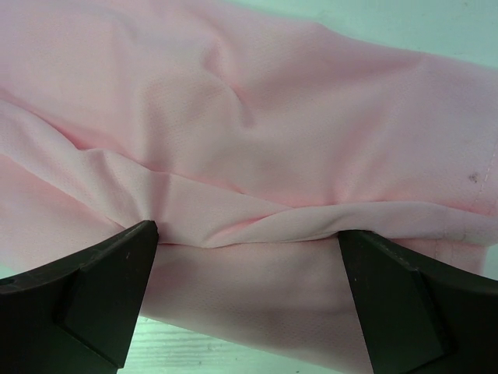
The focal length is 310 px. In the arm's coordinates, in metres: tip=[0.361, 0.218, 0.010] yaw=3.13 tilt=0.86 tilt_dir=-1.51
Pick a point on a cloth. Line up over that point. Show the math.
Cloth: at (272, 117)
Going straight down, the gripper lands at: (246, 228)
Offset right in the picture ≈ 0.013 m
Offset up in the picture ≈ 0.055 m
Picture right, in the arm's axes = (cos(yaw), sin(yaw)) = (cos(3.13), sin(3.13)) = (-1.000, 0.012)
Picture up, in the arm's axes = (-sin(yaw), cos(yaw)) = (-0.012, -1.000)
Move = offset right · picture right + offset up · picture up = 0.013 · (-1.000, 0.012) + 0.055 · (-0.012, -1.000) = (-0.014, -0.055) m
Goal = tip + move = (0.361, 0.218) + (-0.014, -0.055) = (0.347, 0.163) m
Length of the move = √((-0.014)² + (-0.055)²) = 0.057 m
Already lined up (within 0.02 m)? 0.057 ≥ 0.02, so no
